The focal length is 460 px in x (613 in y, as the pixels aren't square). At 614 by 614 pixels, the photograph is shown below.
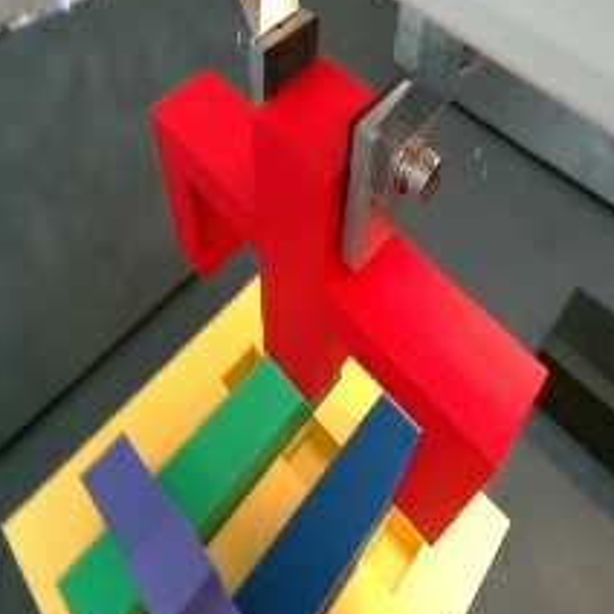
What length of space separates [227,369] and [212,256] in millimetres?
125

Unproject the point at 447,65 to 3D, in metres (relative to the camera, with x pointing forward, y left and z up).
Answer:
(0.099, -0.031, 0.040)

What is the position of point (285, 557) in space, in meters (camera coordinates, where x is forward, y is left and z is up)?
(0.256, 0.012, -0.105)

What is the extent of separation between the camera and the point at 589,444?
0.378m

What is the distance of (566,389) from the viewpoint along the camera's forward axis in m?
0.369

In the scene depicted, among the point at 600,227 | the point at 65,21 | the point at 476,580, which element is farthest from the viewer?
the point at 600,227

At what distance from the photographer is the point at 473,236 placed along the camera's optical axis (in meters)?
0.491

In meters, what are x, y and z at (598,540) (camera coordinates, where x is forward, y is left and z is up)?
(0.349, -0.218, -0.131)

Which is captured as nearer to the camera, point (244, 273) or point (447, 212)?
point (244, 273)

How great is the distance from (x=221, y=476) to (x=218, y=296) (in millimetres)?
189

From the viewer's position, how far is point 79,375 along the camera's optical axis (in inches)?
15.20

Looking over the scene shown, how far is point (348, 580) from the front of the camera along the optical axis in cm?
27.8

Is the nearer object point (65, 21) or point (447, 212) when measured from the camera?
point (65, 21)

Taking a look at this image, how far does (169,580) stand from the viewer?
20.3cm

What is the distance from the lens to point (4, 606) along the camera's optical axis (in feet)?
1.015

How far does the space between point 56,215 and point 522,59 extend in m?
0.390

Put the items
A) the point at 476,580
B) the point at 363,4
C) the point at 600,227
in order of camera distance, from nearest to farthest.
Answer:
the point at 476,580 → the point at 600,227 → the point at 363,4

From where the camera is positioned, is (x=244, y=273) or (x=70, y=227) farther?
(x=244, y=273)

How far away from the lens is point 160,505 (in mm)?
251

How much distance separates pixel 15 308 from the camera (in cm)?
35.6

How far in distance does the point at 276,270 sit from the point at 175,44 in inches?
13.04

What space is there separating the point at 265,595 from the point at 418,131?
20.6cm

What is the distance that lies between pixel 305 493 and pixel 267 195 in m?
0.195
